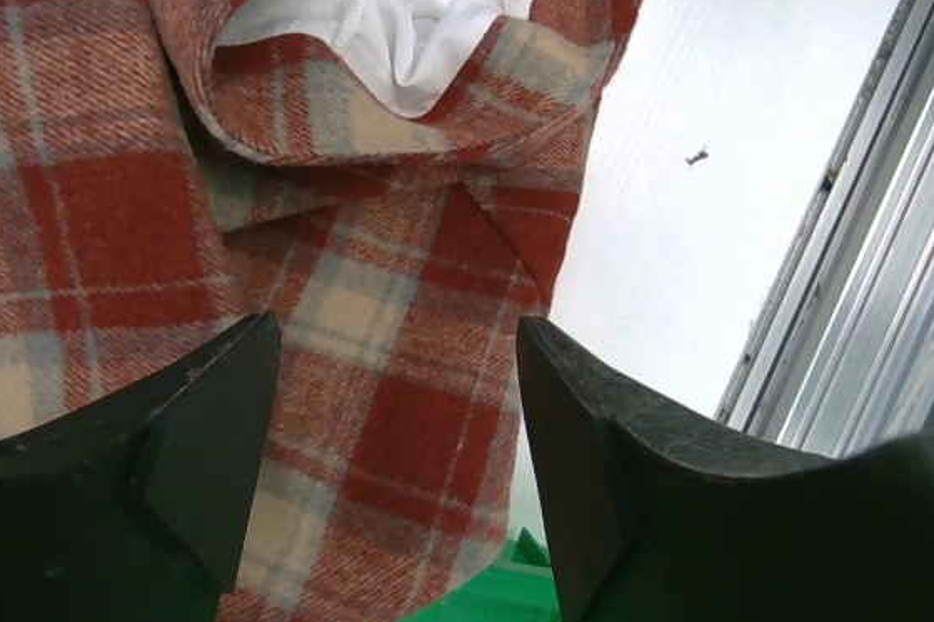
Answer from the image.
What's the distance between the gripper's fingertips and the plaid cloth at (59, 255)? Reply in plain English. My estimate: 10.1 centimetres.
